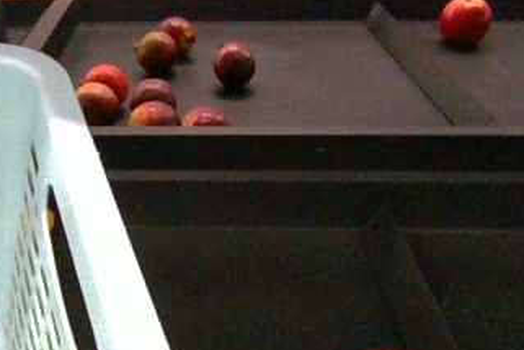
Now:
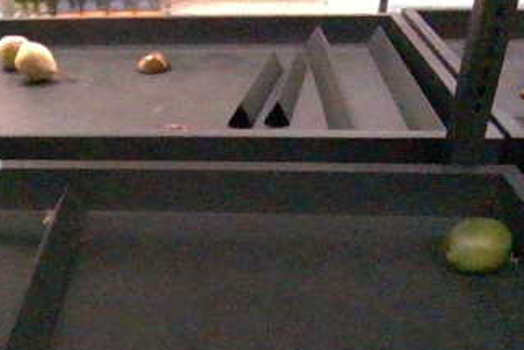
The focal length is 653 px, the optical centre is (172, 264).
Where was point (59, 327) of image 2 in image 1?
hidden
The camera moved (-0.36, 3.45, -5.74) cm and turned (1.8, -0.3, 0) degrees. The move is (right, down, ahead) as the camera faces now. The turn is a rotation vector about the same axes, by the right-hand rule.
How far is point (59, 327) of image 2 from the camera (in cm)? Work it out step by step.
Same point in image 1: hidden, so can't triangulate
Depth ≈ 74.0 cm
